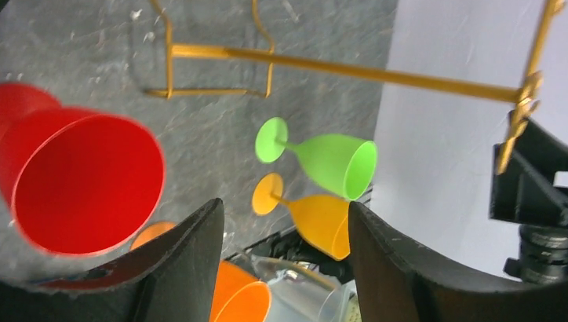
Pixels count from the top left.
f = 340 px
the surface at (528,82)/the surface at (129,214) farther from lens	The surface at (129,214).
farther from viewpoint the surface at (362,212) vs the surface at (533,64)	The surface at (533,64).
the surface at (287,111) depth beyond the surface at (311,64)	25 centimetres.
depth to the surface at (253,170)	54 centimetres.
